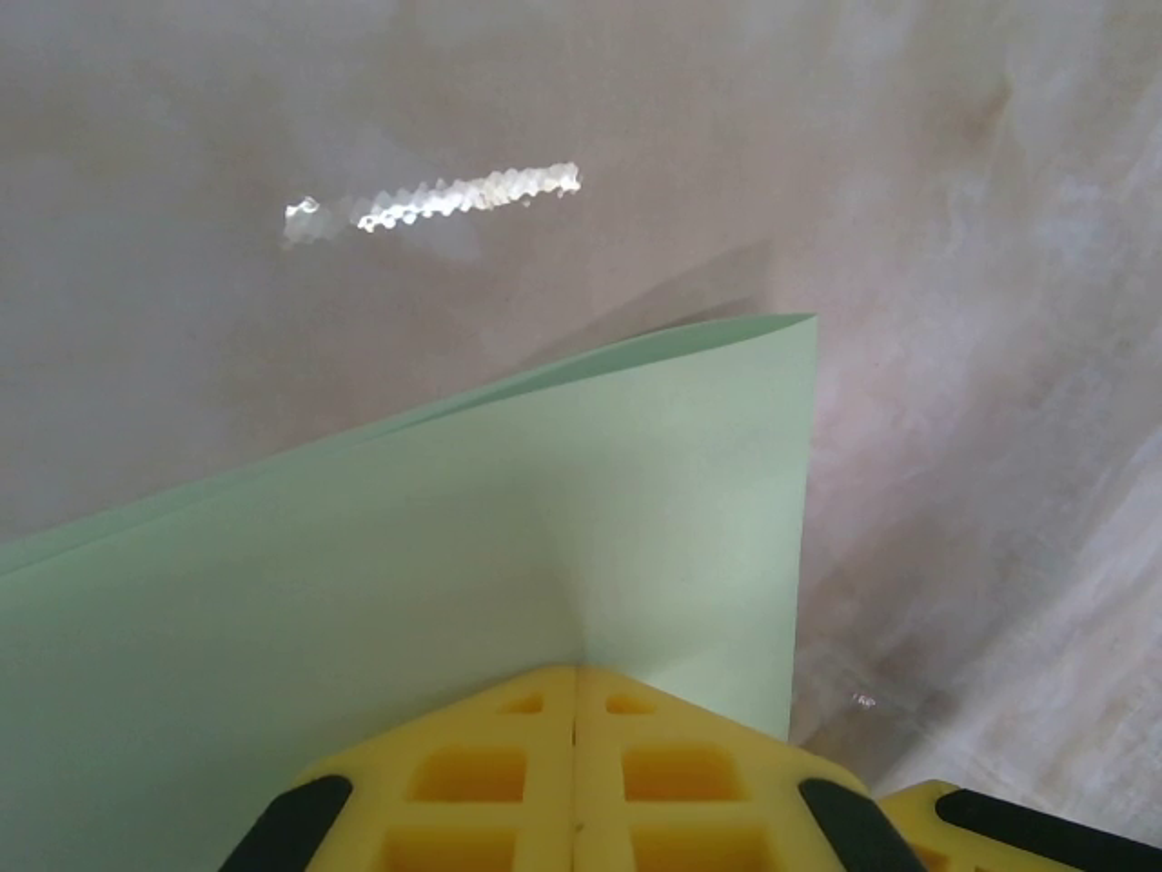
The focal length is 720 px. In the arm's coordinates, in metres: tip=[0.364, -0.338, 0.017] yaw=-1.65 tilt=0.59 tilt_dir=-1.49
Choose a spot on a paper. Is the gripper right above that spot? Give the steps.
Paper: pixel (454, 582)
Spot straight below the gripper: (572, 699)
Gap right in the picture: about -0.016 m
Gap up in the picture: about 0.024 m
Picture right, in the arm's axes = (cos(yaw), sin(yaw)) = (cos(-1.65), sin(-1.65)) = (-0.079, -0.997)
Picture up, in the arm's axes = (-sin(yaw), cos(yaw)) = (0.997, -0.079)
Move = gap right * picture right + gap up * picture up = -0.016 * (-0.079, -0.997) + 0.024 * (0.997, -0.079) = (0.025, 0.014) m
Target = tip + move = (0.364, -0.338) + (0.025, 0.014) = (0.389, -0.324) m
Distance to move = sqrt(0.025^2 + 0.014^2) = 0.029 m
Lined up (within 0.02 m)? 0.029 >= 0.02, so no
